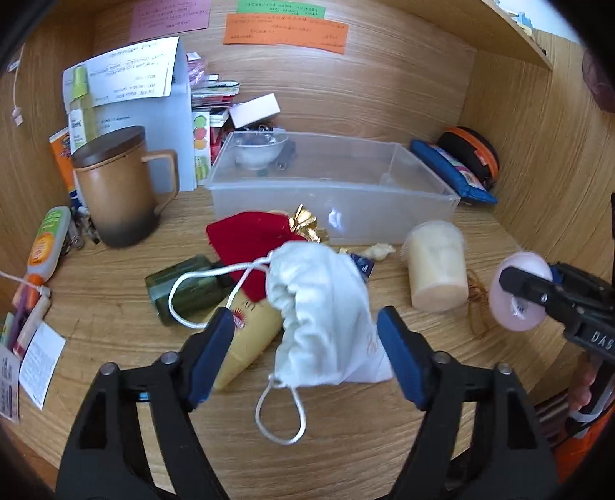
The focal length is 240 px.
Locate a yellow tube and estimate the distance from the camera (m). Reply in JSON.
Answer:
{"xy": [246, 342], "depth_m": 0.138}

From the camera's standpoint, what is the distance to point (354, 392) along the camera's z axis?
0.141m

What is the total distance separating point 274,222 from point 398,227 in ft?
0.440

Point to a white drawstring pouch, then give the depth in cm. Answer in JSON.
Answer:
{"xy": [323, 312], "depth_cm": 10.8}

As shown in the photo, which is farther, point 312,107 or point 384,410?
point 312,107

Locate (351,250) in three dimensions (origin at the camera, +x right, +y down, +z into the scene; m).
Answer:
(0.047, 0.001, 0.249)

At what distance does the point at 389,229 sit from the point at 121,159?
0.906ft

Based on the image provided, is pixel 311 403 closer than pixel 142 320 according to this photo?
Yes

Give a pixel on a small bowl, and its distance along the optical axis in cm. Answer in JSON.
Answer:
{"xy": [258, 152], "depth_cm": 31.3}

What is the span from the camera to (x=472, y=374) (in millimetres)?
59

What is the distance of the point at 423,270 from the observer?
182 mm

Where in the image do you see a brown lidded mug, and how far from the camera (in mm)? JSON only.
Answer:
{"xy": [119, 185], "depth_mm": 162}

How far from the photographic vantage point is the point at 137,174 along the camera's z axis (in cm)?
17.7

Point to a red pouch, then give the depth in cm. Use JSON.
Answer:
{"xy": [246, 239], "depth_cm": 18.0}

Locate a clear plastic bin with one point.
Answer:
(334, 185)

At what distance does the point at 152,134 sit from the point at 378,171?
342 millimetres

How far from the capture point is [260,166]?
0.330 meters

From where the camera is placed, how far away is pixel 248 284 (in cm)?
16.0

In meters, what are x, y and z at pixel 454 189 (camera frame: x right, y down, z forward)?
(0.258, -0.105, 0.347)

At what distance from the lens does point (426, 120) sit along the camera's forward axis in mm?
421

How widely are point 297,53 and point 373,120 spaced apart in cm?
20.0

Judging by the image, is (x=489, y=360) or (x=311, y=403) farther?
(x=489, y=360)

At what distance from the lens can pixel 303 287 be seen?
109mm
